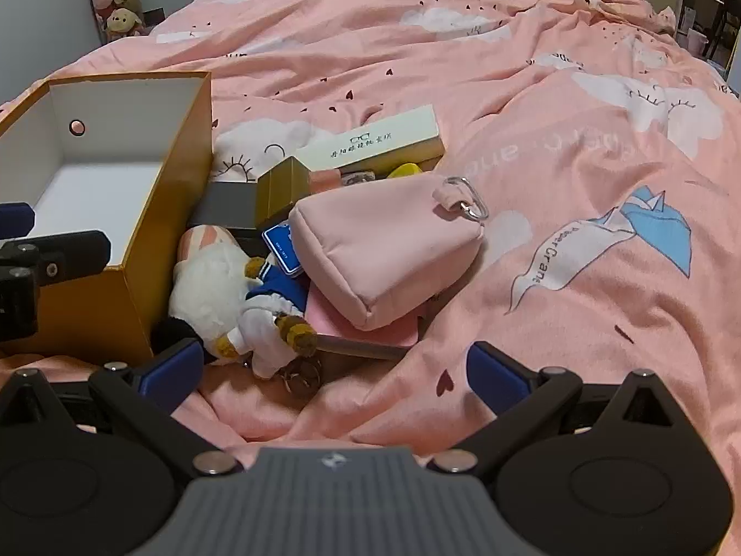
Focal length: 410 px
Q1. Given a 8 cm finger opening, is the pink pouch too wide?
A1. yes

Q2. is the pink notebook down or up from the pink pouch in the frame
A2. down

